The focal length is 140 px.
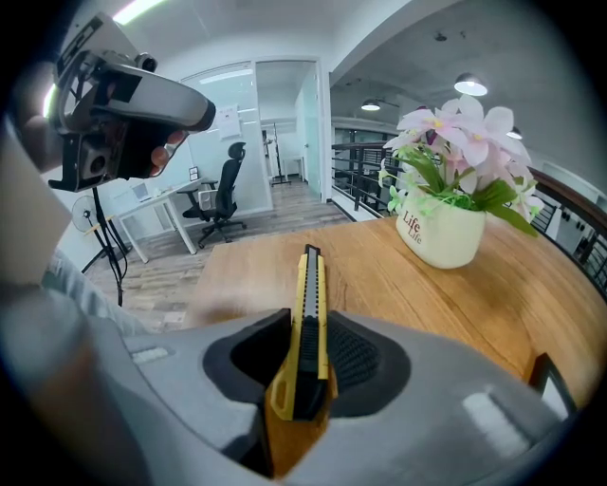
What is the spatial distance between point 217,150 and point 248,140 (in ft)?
1.654

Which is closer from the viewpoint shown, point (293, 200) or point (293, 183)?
point (293, 200)

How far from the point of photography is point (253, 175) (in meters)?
2.092

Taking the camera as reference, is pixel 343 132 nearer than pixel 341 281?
No

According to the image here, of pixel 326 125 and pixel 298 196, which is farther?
pixel 298 196

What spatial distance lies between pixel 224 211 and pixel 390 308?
176.6cm

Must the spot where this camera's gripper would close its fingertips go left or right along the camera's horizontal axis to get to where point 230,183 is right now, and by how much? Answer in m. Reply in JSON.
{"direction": "left", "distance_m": 0.869}

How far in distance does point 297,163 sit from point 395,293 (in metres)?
5.293

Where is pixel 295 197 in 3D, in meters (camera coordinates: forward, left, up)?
(2.976, 0.230, 0.900)

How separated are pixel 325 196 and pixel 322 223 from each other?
2.743ft

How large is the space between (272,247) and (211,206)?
1694 millimetres

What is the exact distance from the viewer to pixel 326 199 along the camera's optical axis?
2543mm

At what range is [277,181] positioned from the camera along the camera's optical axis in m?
4.360

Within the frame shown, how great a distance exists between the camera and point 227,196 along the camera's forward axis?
1.496 metres

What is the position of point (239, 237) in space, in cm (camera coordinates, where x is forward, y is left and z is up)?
(176.4, 86.9, 3.1)

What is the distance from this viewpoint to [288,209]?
243.7 cm

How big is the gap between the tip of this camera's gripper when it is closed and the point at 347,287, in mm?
61

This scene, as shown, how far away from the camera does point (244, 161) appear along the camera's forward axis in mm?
1950

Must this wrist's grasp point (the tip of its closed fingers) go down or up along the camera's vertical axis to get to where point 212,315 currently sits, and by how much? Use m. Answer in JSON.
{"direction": "down", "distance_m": 0.024}

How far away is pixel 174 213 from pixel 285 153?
3.965 m

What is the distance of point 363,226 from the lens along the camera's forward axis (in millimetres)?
236

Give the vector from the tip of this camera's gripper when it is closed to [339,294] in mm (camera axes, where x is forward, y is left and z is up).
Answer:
(28, -39, -1)

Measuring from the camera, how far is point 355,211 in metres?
1.937

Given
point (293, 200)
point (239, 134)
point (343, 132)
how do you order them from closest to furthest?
point (239, 134) → point (293, 200) → point (343, 132)

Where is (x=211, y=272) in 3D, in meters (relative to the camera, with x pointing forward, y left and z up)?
(0.170, 0.128, -0.044)

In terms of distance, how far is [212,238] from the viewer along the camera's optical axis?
178.4 centimetres

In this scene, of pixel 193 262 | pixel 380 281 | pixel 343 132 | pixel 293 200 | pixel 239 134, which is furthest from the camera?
pixel 343 132
